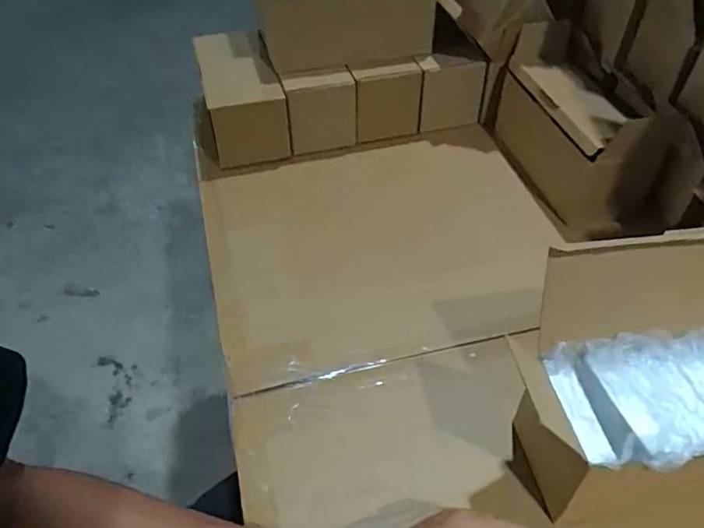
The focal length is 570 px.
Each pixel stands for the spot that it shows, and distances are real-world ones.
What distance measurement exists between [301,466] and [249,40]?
595 millimetres

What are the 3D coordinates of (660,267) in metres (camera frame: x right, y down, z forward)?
(0.263, 0.003, 0.488)

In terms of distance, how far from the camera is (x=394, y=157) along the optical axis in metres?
0.766

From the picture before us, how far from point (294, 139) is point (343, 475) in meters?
0.438

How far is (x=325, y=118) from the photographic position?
729 mm

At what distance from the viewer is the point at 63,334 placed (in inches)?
57.94

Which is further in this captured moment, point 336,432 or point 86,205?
point 86,205

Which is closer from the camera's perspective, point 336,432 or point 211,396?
point 336,432

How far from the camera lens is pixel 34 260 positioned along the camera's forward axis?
163.1 centimetres

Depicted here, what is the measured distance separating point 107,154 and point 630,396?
1861 mm

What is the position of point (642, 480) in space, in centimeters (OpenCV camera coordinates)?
(23.1, 17.3, 45.5)

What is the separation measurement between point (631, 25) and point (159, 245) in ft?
4.737

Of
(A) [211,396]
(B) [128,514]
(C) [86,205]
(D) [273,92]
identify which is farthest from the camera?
(C) [86,205]

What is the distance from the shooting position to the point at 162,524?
37.8 centimetres

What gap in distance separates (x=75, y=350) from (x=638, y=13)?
4.566ft

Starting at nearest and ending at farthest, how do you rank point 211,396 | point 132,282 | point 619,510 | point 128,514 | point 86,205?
point 128,514, point 619,510, point 211,396, point 132,282, point 86,205

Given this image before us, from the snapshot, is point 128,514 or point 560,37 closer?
point 128,514

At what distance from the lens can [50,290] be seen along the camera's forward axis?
155.1 cm

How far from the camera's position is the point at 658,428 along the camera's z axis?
38.5 centimetres

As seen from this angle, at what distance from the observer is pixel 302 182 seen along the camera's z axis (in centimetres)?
72.0

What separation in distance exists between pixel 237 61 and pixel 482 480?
0.591 metres

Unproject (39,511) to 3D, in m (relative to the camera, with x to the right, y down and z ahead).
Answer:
(-0.204, 0.161, 0.373)

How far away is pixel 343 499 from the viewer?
46.0 cm
